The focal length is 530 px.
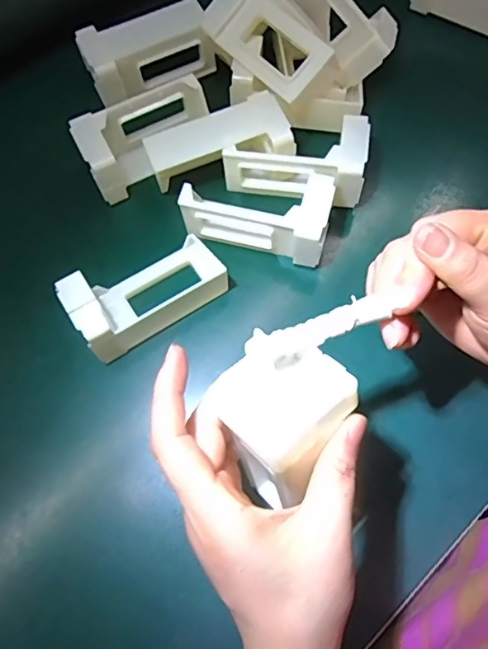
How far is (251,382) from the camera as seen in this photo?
26.0 cm

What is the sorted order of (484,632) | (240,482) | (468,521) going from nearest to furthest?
(484,632) → (240,482) → (468,521)

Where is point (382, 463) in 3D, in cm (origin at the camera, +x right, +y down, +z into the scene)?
(9.4, 9.4, 35.3)

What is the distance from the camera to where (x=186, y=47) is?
454 millimetres

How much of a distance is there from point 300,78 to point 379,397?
247mm

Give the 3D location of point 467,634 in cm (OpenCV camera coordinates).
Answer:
(10.4, 14.5, 24.3)

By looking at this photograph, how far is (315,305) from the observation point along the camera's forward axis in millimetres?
407

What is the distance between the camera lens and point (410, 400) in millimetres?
367

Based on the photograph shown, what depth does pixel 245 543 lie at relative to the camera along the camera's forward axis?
221 mm

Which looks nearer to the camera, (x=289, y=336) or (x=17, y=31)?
(x=289, y=336)

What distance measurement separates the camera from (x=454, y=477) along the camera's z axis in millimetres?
347

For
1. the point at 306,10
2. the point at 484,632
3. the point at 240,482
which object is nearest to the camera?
the point at 484,632

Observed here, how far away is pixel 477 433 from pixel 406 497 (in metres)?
0.066

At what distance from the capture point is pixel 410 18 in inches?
19.69

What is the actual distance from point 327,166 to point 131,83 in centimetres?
19.2

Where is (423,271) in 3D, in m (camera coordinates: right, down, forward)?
(0.084, -0.025, 0.245)

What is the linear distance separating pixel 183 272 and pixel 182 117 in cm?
14.3

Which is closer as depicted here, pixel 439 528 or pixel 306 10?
pixel 439 528

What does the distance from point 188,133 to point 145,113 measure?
48mm

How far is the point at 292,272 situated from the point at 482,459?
0.188 metres

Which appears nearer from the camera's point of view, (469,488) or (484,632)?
(484,632)

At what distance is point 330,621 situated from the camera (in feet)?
0.728

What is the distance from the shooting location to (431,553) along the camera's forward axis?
1.096 ft
